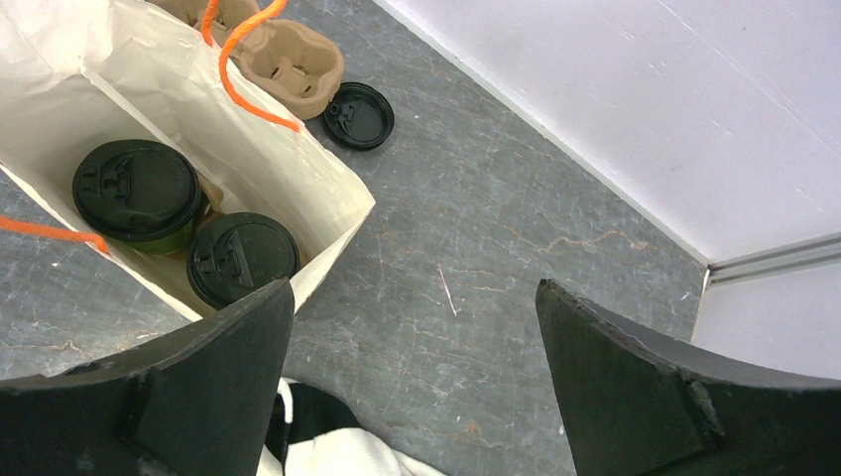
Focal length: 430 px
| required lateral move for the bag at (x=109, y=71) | Left |
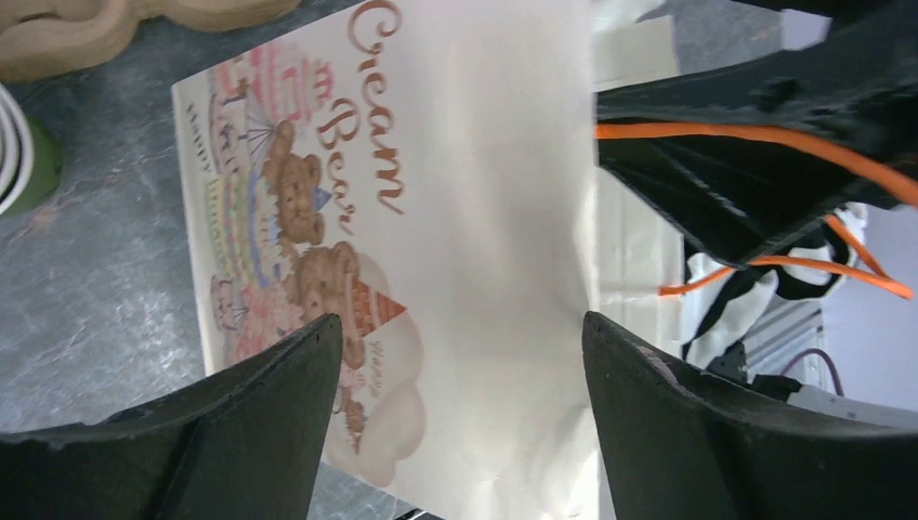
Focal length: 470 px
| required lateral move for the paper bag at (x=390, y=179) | Left |
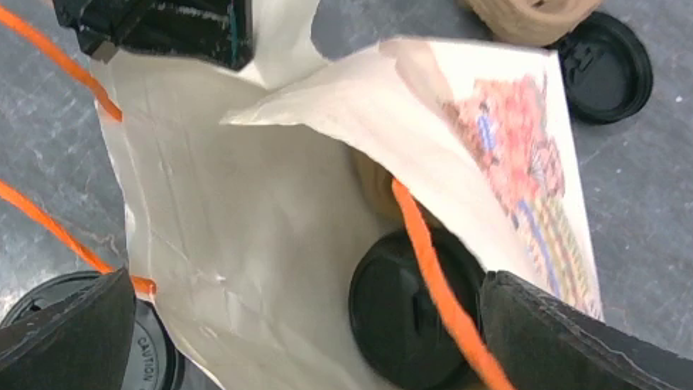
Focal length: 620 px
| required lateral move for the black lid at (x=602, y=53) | Right |
